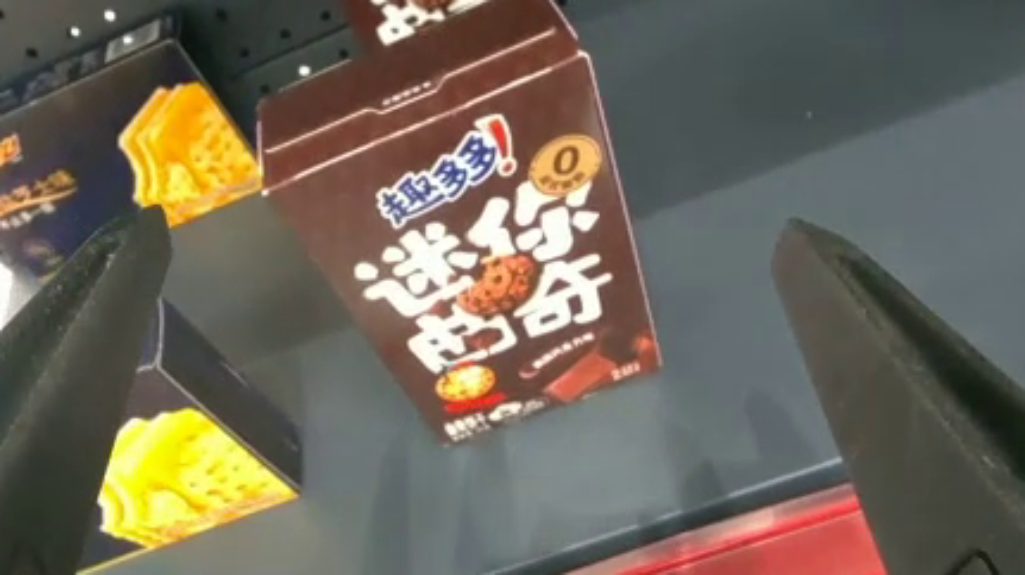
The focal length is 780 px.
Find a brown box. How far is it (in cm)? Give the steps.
Location: (438, 165)
Opposite edges: (331, 279), (613, 170)
Apparent span = √((613 − 331)² + (279 − 170)²) = 302 px
Real span ≈ 8.6 cm
Depth = focal length × real span ÷ apparent span = 780 × 8.6 ÷ 302 = 22.2 cm
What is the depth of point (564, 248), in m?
0.236
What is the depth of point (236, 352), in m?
0.389
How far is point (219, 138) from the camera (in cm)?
42.9
